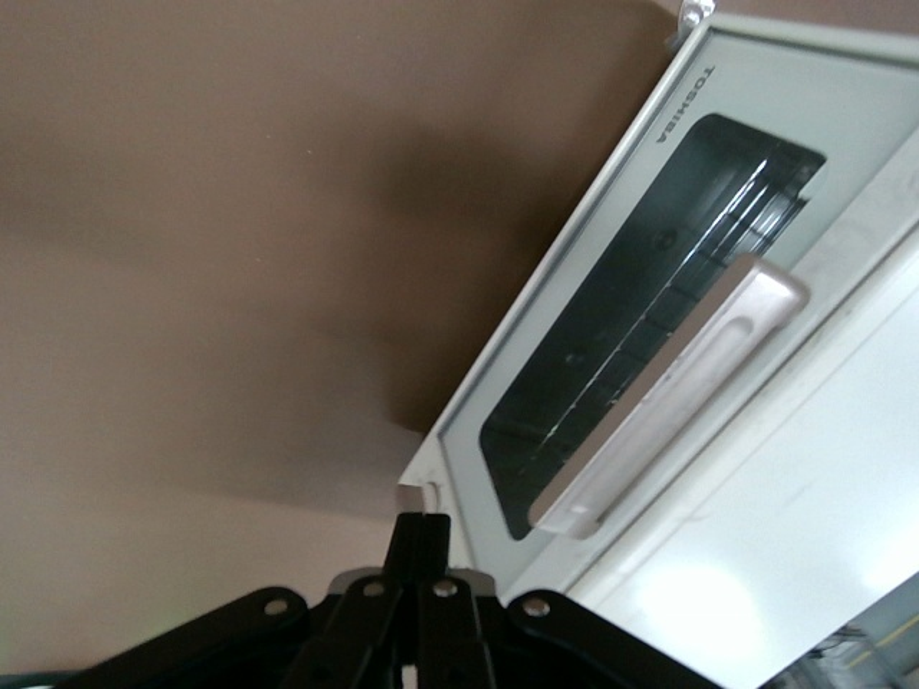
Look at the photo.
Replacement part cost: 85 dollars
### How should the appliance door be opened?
Pull gently on its handle

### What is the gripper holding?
Nothing

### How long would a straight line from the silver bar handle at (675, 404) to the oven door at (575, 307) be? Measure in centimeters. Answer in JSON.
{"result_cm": 13.2}

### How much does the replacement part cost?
85 dollars

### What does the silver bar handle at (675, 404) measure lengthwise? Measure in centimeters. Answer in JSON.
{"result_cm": 13.3}

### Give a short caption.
Black gripper near a white toaster oven

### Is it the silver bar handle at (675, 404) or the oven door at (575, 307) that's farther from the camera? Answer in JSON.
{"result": "oven door"}

